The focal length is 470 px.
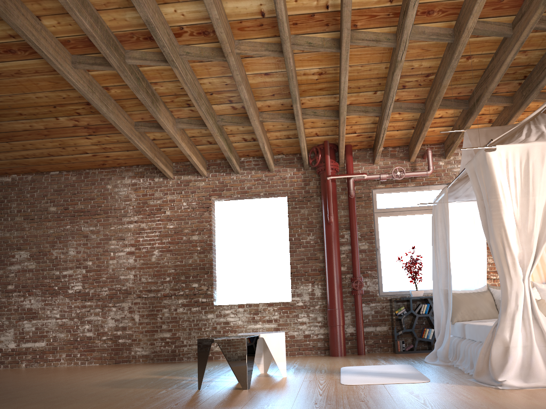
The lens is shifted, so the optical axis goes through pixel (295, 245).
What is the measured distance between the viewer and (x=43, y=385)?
546 cm

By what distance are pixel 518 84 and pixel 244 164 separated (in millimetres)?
4301

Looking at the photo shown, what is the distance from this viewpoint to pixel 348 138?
7460 mm

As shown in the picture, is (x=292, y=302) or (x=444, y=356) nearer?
(x=444, y=356)

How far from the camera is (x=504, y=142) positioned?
4.73m

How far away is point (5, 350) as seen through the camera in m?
7.93

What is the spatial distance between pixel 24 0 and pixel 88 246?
460cm

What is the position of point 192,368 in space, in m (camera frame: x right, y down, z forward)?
(-1.42, 1.71, 6.49)

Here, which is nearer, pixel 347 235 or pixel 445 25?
pixel 445 25

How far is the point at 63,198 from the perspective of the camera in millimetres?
8233

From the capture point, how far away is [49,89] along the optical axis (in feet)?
18.6

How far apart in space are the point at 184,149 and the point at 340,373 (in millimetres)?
3926

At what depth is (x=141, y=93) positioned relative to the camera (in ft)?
17.6

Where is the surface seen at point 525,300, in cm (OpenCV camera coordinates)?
(196, 47, 402)

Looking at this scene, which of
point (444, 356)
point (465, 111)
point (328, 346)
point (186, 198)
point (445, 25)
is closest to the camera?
point (445, 25)

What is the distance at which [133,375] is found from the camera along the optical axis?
19.8ft

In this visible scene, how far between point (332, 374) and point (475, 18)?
3827mm

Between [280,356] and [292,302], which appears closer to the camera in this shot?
[280,356]

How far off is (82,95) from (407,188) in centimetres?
502

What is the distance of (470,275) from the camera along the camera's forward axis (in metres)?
6.22

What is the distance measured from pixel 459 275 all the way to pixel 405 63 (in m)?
2.80

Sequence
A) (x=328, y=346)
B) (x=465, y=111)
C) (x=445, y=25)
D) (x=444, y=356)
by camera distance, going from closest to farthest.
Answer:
(x=445, y=25)
(x=444, y=356)
(x=465, y=111)
(x=328, y=346)

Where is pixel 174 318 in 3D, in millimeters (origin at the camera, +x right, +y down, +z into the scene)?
(-2020, 1211, 7785)
